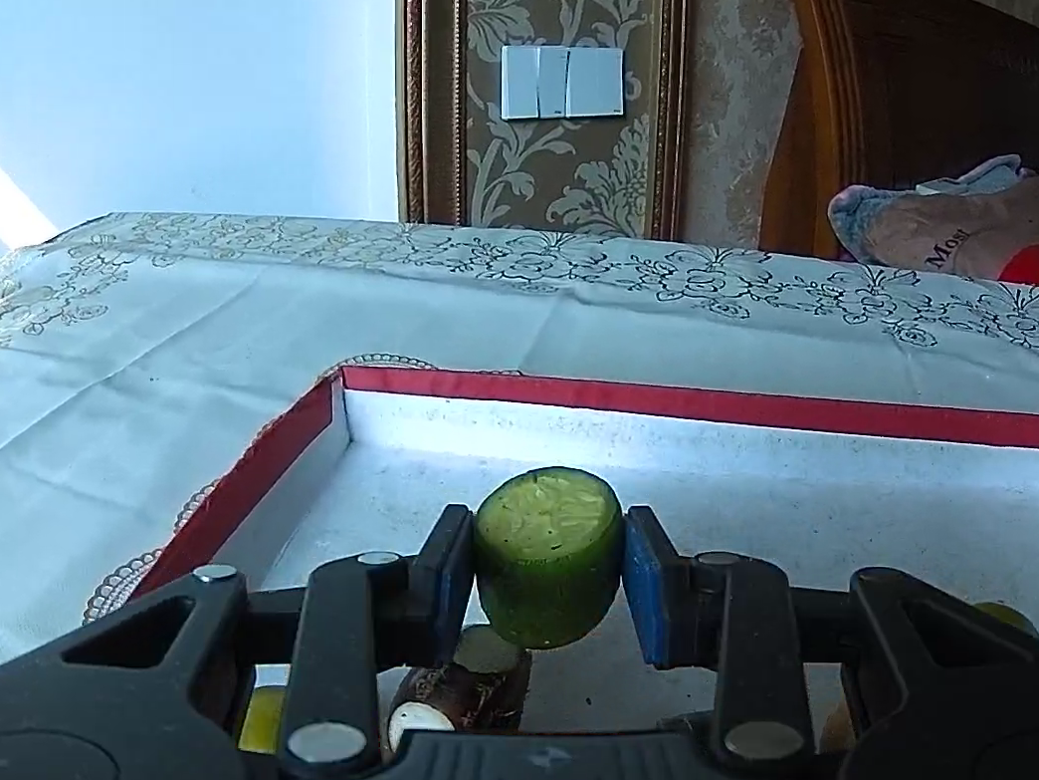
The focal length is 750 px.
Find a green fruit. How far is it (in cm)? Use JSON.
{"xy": [546, 533], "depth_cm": 14.2}
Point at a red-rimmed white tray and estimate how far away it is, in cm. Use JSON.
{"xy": [1022, 510], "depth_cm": 25.6}
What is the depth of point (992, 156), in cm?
138.2
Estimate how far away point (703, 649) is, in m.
0.10
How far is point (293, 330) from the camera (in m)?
0.41
